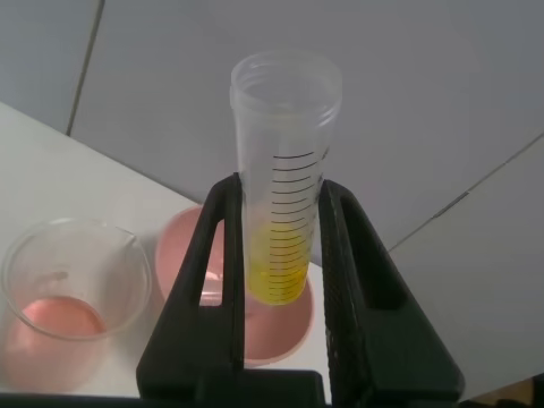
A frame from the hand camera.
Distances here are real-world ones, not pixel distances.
The distance of pixel (x=417, y=226) from pixel (x=196, y=264) is about 39.5 centimetres.
The 3D distance between pixel (x=53, y=54) and pixel (x=59, y=64) comes to 0.9 centimetres.
Weighing pixel (x=19, y=19) against pixel (x=196, y=264) for camera distance, the nearer is pixel (x=196, y=264).
